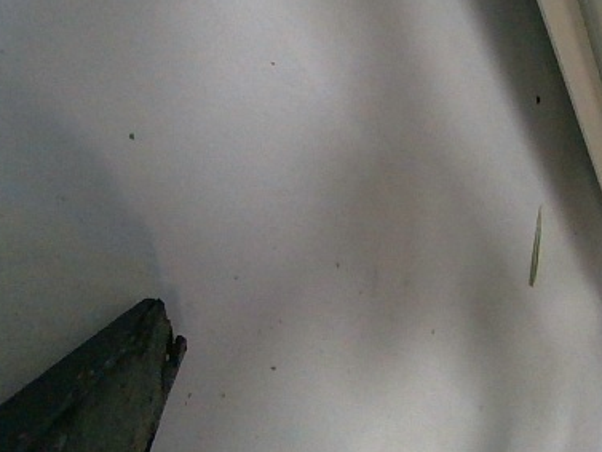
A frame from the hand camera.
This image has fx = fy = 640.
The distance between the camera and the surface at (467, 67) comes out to 18 cm.
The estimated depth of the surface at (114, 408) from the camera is 8 cm.
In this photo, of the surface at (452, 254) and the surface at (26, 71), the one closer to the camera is the surface at (26, 71).
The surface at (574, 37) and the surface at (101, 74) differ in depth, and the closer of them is the surface at (101, 74).
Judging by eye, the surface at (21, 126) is 9 cm from the camera.
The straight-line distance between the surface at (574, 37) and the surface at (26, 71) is 13 cm.
